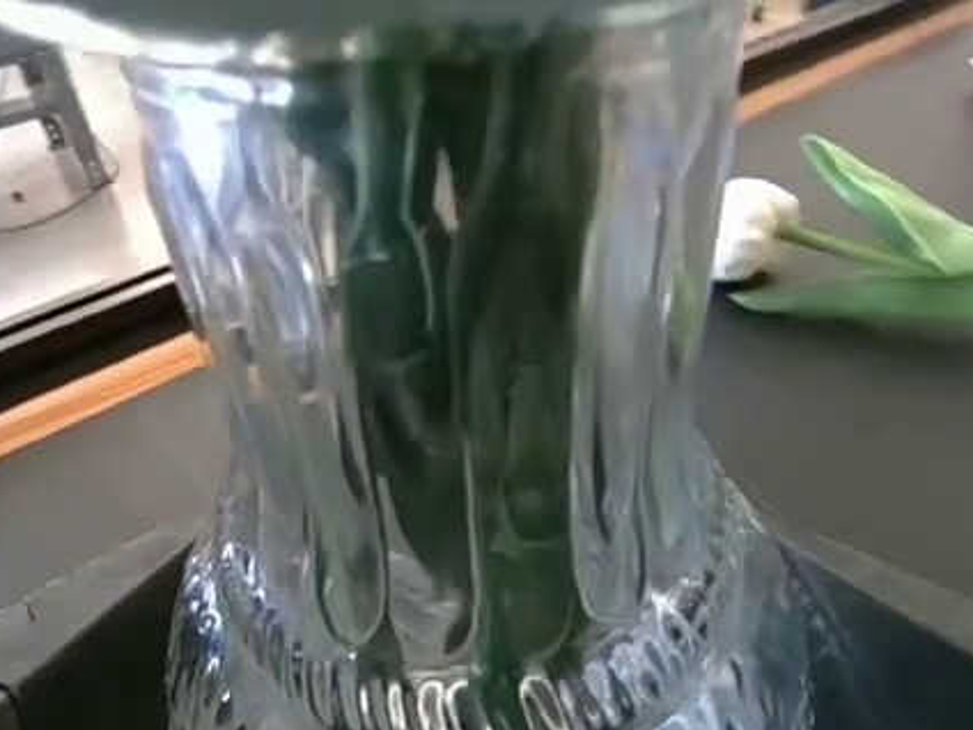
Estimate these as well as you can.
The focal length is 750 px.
Distance from the jaw tips to the white tulip at (763,207) along the approach axis?

approximately 5.7 inches

Right or left: which way to slide the gripper toward the green stem at (804,237)?

right

How far left or right of the fingertips is the white tulip at (763,207)?

right 3.8 inches

